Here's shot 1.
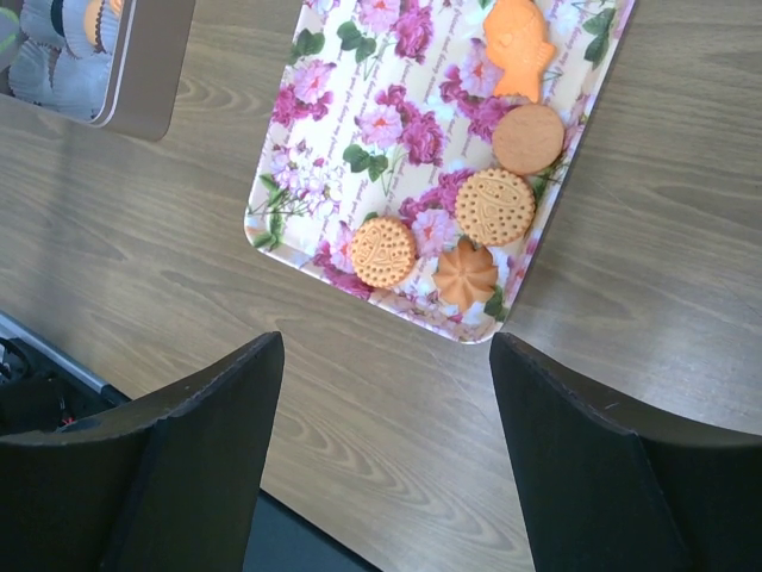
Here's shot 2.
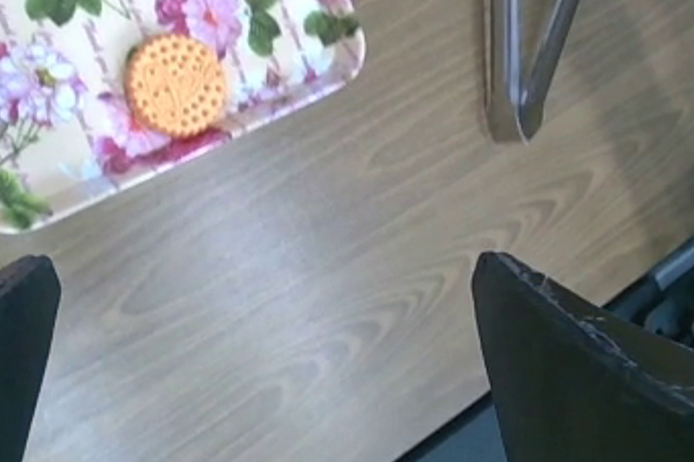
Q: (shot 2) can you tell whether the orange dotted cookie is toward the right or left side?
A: left
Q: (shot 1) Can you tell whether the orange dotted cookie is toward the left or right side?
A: right
